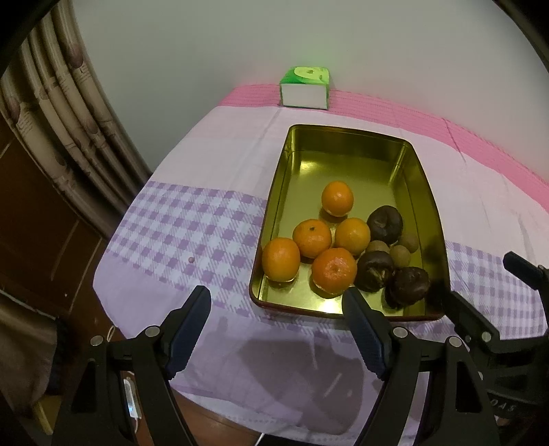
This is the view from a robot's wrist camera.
Ranking point (x=256, y=110) and point (x=255, y=221) by depth, the farther comes out as point (x=256, y=110).
Taking depth into account, the gold tin at (x=353, y=151) and the checked tablecloth at (x=192, y=230) are 24.4 centimeters apart.
Comparing point (x=275, y=228) and point (x=340, y=124), the smaller distance from the camera belongs to point (x=275, y=228).
The distance between the lens and the gold tin at (x=353, y=151) is 27.4 centimeters.
